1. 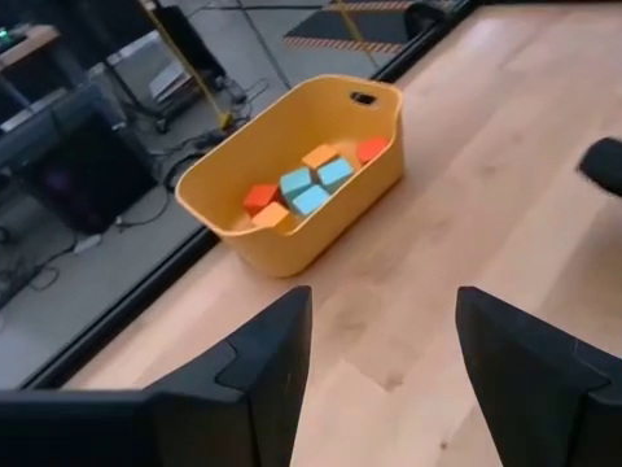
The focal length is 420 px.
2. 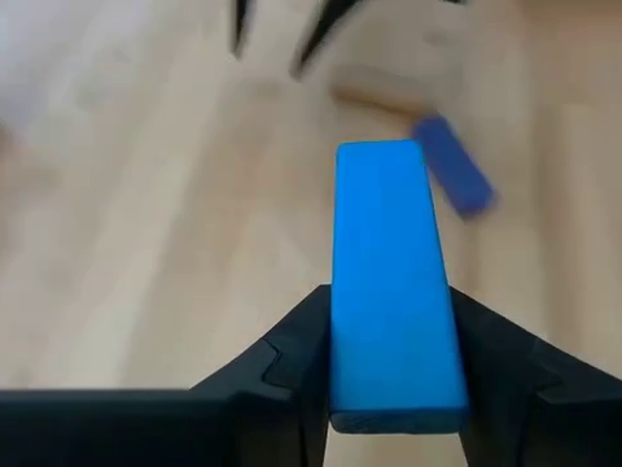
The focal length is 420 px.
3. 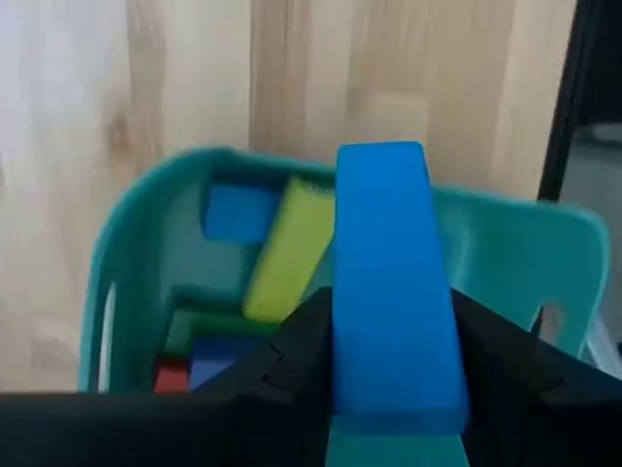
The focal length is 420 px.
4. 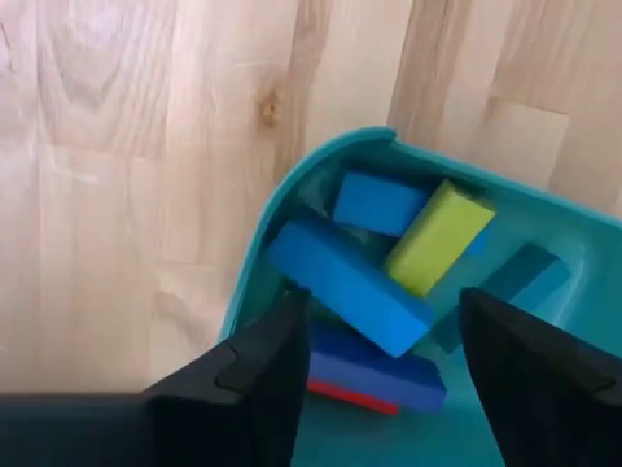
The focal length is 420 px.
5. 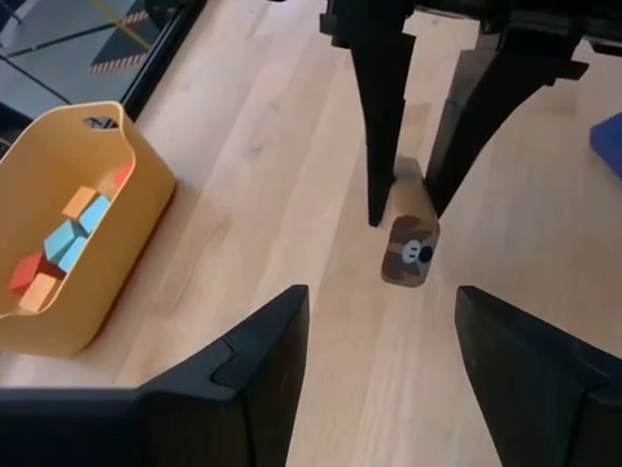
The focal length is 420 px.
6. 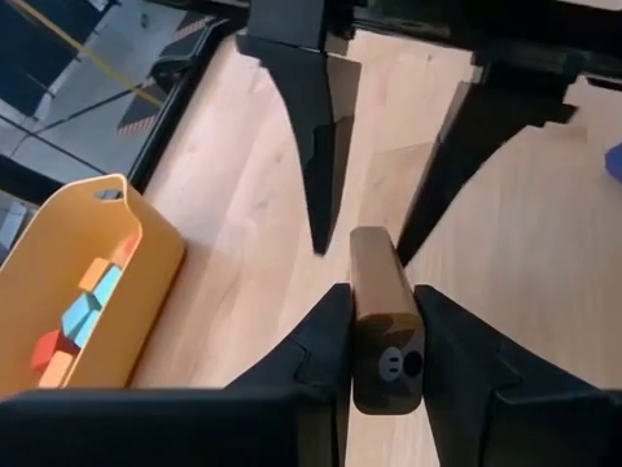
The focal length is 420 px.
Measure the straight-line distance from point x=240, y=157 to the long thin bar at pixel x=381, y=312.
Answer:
Looks like 0.36 m.
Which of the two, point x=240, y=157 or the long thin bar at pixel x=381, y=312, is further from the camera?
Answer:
Point x=240, y=157 is further away.
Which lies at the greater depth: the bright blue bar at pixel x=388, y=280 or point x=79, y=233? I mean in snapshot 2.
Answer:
It's point x=79, y=233.
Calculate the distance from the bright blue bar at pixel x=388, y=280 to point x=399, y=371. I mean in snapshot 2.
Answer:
approx 0.02 m
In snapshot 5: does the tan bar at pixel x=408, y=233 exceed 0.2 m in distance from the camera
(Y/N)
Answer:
N.
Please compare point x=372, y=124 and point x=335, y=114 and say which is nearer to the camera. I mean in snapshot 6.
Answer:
I'd say point x=335, y=114.
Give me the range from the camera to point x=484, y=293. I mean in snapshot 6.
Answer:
About 0.21 m from the camera.
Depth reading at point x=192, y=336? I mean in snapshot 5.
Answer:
Maybe 0.30 m.
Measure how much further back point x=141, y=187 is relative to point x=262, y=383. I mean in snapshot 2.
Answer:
0.24 m farther.
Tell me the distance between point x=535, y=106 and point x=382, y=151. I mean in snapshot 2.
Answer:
About 0.25 m.
